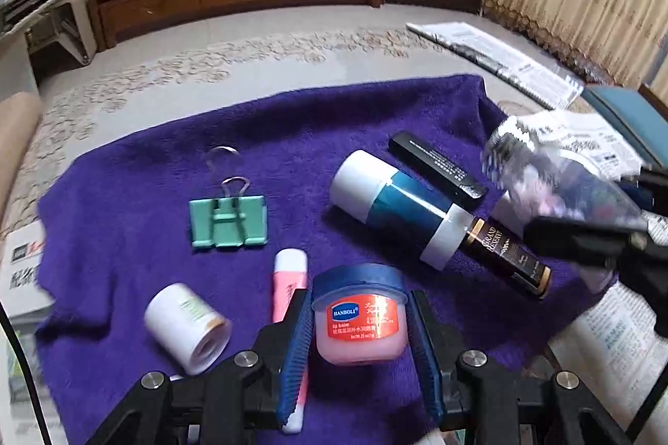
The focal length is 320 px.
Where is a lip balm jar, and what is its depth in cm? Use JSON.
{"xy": [359, 303], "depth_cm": 10.7}
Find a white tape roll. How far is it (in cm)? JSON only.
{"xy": [183, 324], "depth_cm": 11.2}
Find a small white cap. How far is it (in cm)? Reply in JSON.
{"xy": [359, 179], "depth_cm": 16.7}
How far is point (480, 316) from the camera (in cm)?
16.3
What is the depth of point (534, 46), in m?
2.025
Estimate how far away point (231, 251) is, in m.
0.165
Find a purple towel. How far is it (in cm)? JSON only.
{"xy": [115, 217], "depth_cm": 15.4}
